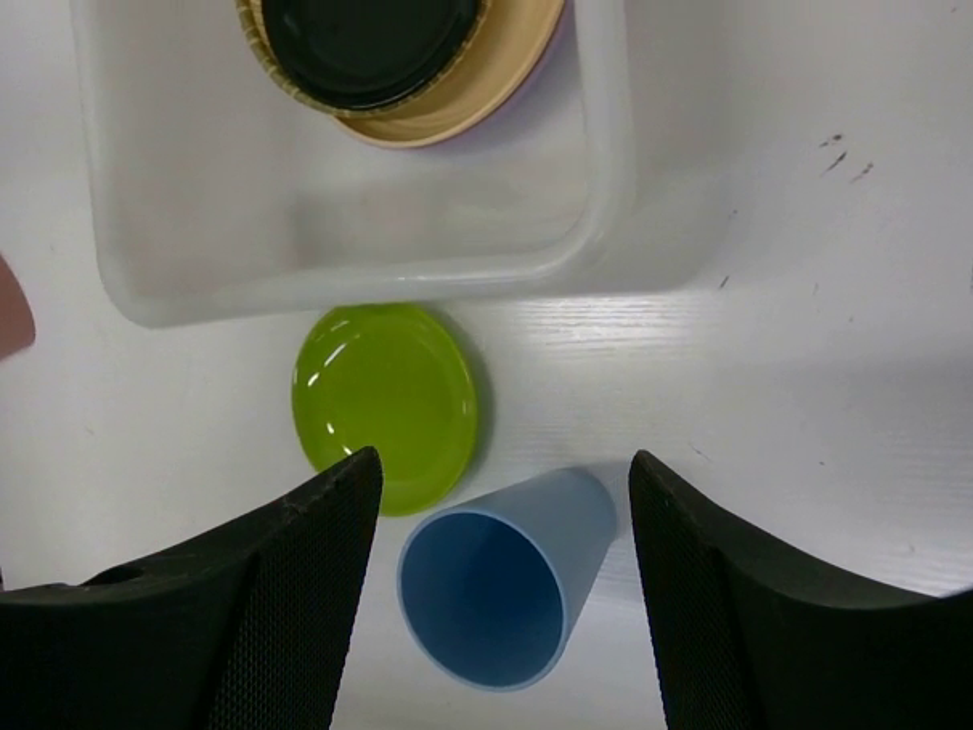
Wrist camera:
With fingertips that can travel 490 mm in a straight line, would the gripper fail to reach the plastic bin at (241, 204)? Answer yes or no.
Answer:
no
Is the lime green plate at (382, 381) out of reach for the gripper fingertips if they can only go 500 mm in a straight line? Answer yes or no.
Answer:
no
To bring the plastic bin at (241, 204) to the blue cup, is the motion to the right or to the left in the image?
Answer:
right
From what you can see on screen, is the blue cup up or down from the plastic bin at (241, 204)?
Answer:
down
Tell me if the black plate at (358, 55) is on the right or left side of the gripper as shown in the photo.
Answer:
left
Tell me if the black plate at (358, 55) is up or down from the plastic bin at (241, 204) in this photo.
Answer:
up
